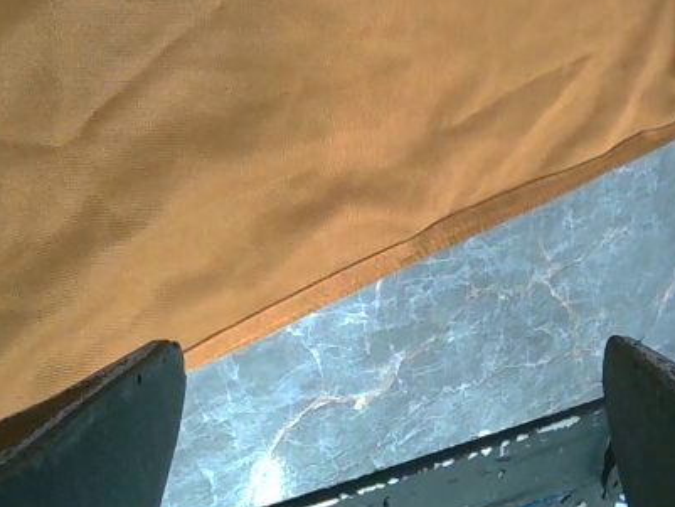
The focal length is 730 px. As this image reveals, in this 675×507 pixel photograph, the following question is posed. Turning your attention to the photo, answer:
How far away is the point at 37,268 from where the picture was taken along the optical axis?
0.24m

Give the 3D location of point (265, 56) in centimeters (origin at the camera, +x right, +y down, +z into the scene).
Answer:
(-2.5, -7.0, 26.1)

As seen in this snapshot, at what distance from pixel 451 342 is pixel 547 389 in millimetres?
111

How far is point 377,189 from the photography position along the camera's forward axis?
0.31 metres

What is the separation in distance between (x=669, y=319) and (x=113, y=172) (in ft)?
1.42

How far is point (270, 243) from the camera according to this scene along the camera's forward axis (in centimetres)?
28.7

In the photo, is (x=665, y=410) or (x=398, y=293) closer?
(x=665, y=410)

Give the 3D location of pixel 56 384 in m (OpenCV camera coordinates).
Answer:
(-0.094, 0.044, 0.253)

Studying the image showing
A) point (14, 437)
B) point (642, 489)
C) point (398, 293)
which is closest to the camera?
point (14, 437)

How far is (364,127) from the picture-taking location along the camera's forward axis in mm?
297

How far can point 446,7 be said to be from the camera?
30.3cm

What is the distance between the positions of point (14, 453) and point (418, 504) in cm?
34.3

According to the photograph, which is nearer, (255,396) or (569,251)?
(255,396)

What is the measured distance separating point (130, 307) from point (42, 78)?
0.268 feet

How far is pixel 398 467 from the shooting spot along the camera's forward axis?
0.38 metres

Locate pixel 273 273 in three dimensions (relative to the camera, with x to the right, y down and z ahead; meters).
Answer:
(-0.025, 0.008, 0.293)

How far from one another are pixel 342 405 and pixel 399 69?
154 millimetres

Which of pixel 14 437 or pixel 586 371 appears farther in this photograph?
pixel 586 371

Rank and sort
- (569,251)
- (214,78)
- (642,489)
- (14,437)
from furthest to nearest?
(569,251) → (214,78) → (642,489) → (14,437)

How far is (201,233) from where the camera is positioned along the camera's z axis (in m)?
0.27

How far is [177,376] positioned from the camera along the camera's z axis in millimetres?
147

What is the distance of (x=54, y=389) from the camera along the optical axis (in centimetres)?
25.3

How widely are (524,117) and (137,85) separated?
195mm
